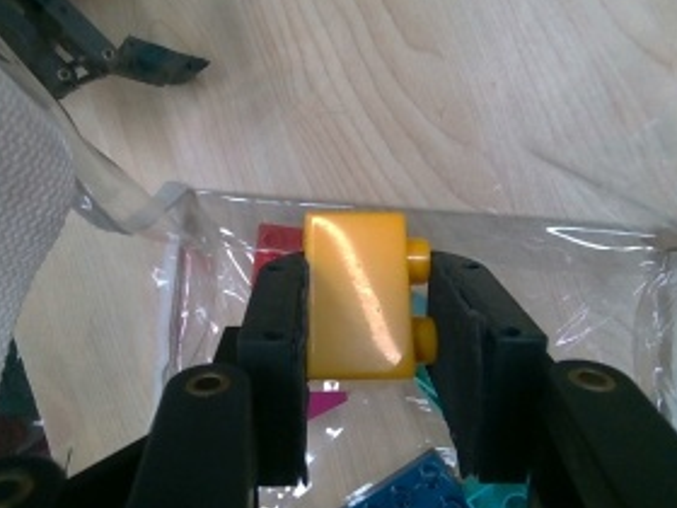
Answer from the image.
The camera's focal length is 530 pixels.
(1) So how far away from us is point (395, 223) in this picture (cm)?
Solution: About 10.3 centimetres.
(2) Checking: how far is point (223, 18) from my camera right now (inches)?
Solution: Somewhere near 10.7 inches.
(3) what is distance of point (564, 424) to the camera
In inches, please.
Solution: About 2.6 inches.
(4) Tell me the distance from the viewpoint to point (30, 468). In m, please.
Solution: 0.057 metres from the camera.
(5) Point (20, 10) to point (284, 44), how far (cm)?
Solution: They're about 11.7 centimetres apart.
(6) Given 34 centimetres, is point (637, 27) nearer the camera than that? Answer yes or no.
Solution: Yes.
